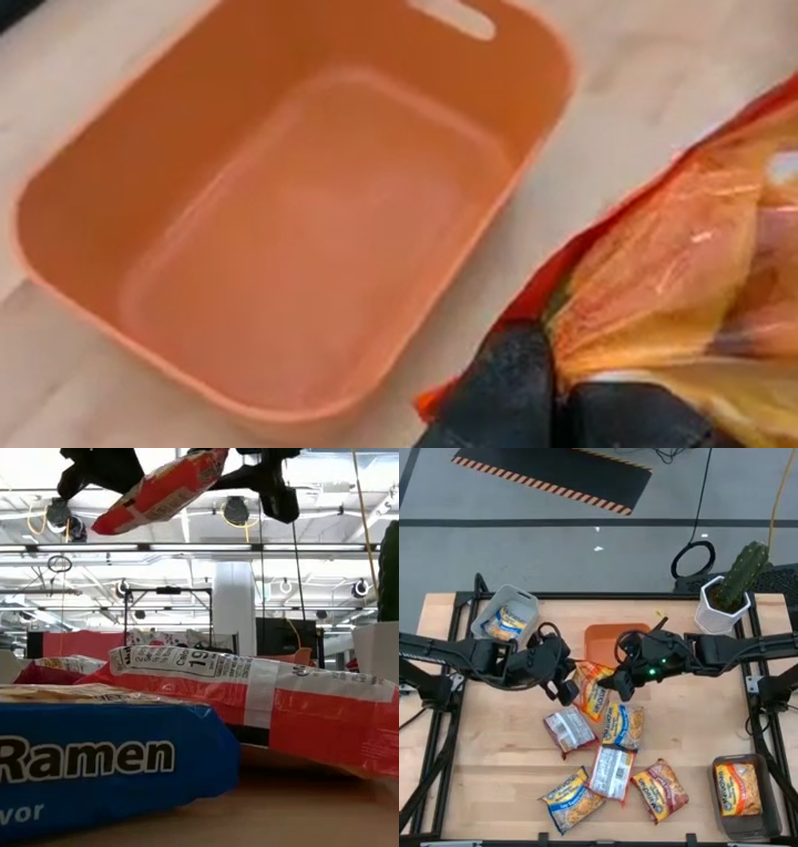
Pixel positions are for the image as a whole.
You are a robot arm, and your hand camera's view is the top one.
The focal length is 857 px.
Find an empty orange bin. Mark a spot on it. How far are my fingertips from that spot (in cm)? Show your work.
Where the fingertips would meet: pixel (546, 373), depth ≈ 11.0 cm
Empty orange bin: pixel (301, 175), depth ≈ 39.7 cm
Ahead = object depth - fingertip depth = 39.7 - 11.0 = 28.7 cm
Right of the fingertips ≈ -8.7 cm
Down from the fingertips ≈ -4.2 cm
Straight-line distance = √(ahead² + right² + down²) = √(28.7² + (-8.7)² + (-4.2)²) = 30.3 cm
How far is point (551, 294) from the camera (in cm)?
10.8
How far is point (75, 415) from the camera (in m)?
0.33
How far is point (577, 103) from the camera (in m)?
0.44
